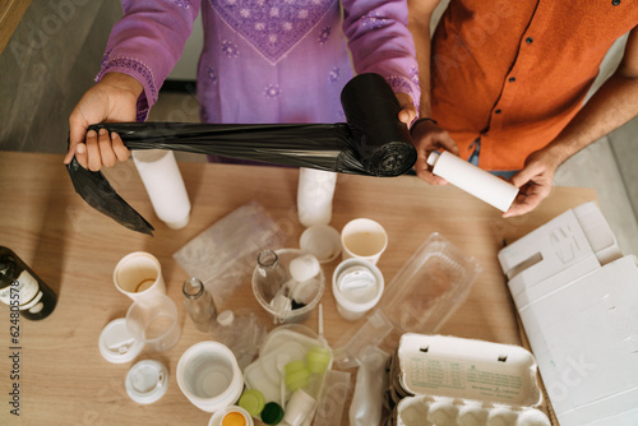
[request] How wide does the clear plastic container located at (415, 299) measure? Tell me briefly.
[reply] The clear plastic container located at (415, 299) has a width of 11.9 centimetres.
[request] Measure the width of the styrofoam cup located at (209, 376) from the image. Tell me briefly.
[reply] In reality, the styrofoam cup located at (209, 376) is 10.5 centimetres wide.
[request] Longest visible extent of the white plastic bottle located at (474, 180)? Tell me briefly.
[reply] End to end, the white plastic bottle located at (474, 180) spans about 15.2 centimetres.
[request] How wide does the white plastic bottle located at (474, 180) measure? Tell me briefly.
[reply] The white plastic bottle located at (474, 180) is roughly 4.2 centimetres across.
